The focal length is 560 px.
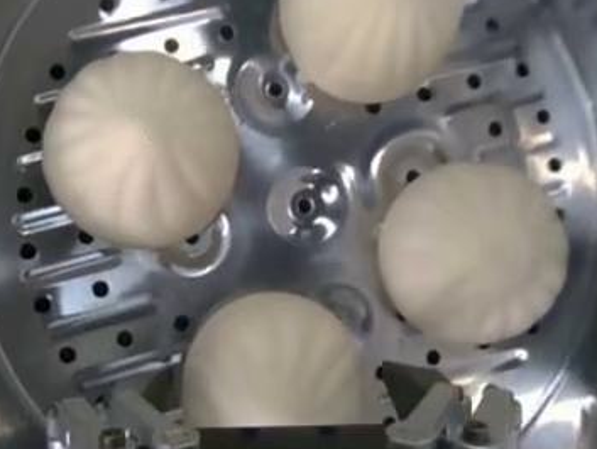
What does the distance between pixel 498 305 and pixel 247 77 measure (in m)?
0.132

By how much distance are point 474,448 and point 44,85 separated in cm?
20.1

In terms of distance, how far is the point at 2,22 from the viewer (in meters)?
0.206

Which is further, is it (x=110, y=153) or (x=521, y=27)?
(x=521, y=27)

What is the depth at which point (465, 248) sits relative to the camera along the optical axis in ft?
0.671

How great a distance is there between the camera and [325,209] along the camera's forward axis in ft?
0.765

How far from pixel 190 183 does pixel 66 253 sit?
0.216ft

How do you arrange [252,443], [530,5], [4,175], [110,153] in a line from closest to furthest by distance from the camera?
[252,443]
[110,153]
[4,175]
[530,5]

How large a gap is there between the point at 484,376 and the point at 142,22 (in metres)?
0.207

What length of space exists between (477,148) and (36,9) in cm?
18.8

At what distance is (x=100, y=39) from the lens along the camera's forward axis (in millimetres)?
228

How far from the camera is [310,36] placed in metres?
0.210

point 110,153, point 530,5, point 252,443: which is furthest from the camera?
point 530,5

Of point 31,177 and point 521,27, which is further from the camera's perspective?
point 521,27

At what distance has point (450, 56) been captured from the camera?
24.5cm

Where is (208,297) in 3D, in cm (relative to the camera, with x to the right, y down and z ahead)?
(-3.6, 2.9, 22.3)

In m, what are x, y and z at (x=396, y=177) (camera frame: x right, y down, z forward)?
(0.041, -0.019, 0.238)

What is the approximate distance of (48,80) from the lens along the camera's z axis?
0.731ft

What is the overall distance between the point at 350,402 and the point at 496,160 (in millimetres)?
119

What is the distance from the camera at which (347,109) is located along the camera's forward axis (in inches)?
9.35

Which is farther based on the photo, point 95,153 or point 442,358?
point 442,358

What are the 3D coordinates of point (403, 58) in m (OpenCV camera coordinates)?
(0.038, -0.060, 0.211)

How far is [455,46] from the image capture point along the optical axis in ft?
0.806
